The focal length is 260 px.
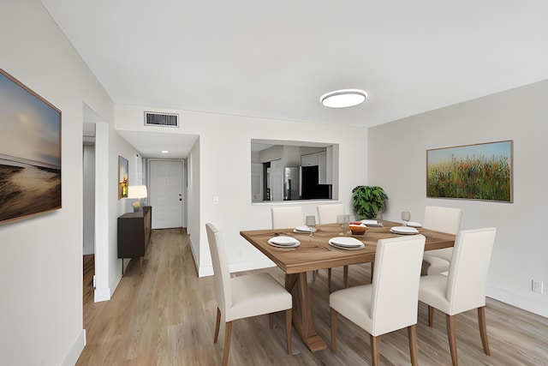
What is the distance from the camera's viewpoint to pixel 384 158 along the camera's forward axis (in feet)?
15.1

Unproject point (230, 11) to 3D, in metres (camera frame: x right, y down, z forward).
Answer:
(-0.26, -1.02, 1.57)

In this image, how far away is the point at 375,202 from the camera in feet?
14.7

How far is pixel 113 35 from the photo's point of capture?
71.3 inches

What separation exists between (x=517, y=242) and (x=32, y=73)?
4.41m

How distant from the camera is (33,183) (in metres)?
1.36

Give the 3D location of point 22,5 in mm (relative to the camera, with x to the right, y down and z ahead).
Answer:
(-1225, -864, 1286)

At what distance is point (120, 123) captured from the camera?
3.37 metres

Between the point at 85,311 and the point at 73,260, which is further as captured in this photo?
the point at 85,311

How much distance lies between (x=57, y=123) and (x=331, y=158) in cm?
427

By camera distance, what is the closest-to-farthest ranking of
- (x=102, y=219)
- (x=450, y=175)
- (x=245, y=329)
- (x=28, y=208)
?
(x=28, y=208) → (x=245, y=329) → (x=102, y=219) → (x=450, y=175)

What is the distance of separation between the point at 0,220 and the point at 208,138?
112 inches

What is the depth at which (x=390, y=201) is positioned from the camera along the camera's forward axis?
4.48m

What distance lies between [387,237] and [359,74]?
155 centimetres

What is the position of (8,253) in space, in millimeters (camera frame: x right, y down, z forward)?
(-1198, 316, 1189)

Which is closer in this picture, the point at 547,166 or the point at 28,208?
the point at 28,208

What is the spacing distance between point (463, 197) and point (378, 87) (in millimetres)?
1899

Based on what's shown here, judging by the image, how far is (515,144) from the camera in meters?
2.91

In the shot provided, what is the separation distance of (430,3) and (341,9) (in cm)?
50

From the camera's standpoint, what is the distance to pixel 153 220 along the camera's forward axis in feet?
23.7

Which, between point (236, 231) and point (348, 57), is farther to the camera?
point (236, 231)

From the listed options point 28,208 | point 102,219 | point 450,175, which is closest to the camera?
point 28,208

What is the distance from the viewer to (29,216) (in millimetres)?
1320
